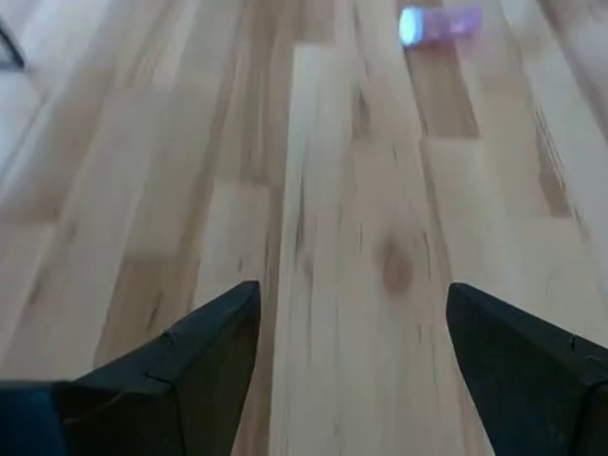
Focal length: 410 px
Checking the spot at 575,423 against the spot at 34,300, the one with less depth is the spot at 575,423.
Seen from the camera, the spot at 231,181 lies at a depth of twenty-six centimetres.
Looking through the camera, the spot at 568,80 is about thirty centimetres away.
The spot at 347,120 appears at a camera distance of twenty-eight centimetres.
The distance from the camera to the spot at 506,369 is eight centimetres.
